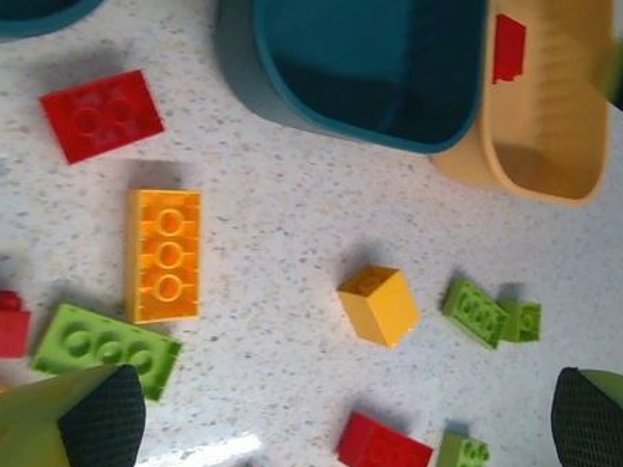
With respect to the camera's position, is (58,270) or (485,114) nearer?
(58,270)

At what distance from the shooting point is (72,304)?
0.26 m

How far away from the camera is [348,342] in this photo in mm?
365

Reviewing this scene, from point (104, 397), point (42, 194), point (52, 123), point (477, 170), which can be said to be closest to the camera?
point (104, 397)

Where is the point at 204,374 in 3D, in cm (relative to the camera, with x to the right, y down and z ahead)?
(-5.8, 7.7, 31.0)

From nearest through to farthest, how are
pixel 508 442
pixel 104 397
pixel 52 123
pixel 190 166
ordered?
pixel 104 397, pixel 52 123, pixel 190 166, pixel 508 442

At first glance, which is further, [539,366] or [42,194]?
[539,366]

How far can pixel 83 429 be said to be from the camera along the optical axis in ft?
0.26

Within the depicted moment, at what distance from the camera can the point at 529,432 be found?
48.6cm

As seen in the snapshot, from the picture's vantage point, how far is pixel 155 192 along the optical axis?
0.27 metres

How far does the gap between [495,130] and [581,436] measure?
389mm

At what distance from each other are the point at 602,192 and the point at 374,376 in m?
0.33

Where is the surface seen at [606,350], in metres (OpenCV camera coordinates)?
(0.307, 0.122, 0.559)

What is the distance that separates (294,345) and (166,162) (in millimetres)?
135

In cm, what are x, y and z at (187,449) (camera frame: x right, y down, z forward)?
(-6.6, 11.6, 30.7)

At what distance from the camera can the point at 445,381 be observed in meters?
0.42

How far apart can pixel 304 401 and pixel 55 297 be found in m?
0.16

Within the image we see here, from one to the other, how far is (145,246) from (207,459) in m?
0.13

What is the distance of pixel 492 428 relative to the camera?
1.496 ft

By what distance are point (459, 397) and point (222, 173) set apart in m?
0.26

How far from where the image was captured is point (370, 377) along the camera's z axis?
1.240 ft

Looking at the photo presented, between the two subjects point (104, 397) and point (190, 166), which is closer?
point (104, 397)

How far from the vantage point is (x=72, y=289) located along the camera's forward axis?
27.0 cm
